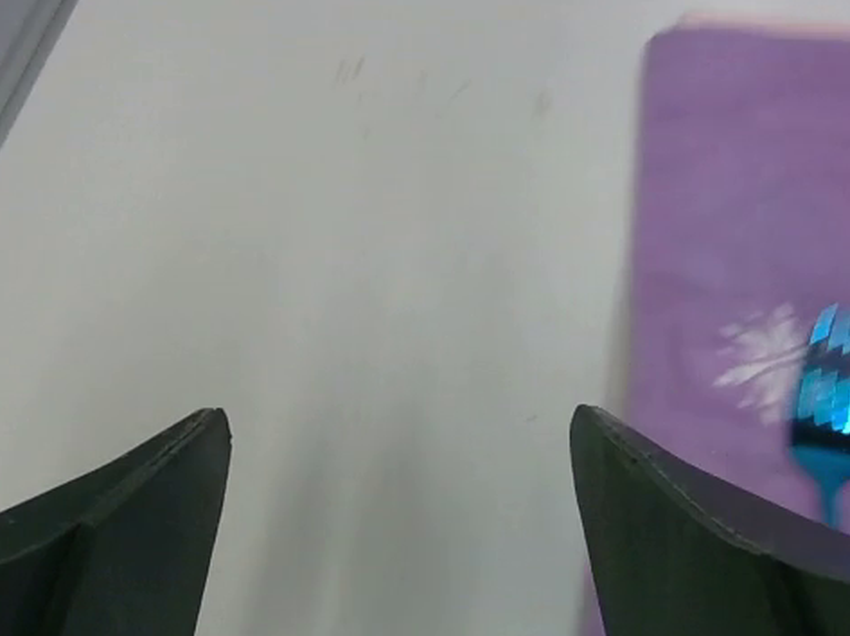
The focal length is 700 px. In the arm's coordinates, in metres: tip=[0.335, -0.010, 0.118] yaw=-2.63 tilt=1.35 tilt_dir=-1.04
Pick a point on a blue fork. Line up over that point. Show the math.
Blue fork: at (836, 381)
Where the gripper would land: (430, 529)
Gap right in the image: about 0.143 m
Gap up in the image: about 0.046 m
Image right, in the arm's axes = (cos(yaw), sin(yaw)) = (cos(-2.63), sin(-2.63)) = (-0.872, -0.490)
Image up, in the arm's axes = (-sin(yaw), cos(yaw)) = (0.490, -0.872)
Move = gap right * image right + gap up * image up = 0.143 * (-0.872, -0.490) + 0.046 * (0.490, -0.872) = (-0.102, -0.110) m
Target = tip + move = (0.335, -0.010) + (-0.102, -0.110) = (0.233, -0.120) m
Distance to move = sqrt((-0.102)^2 + (-0.110)^2) = 0.150 m
Lined up before moving (within 0.02 m)? 0.150 >= 0.02, so no
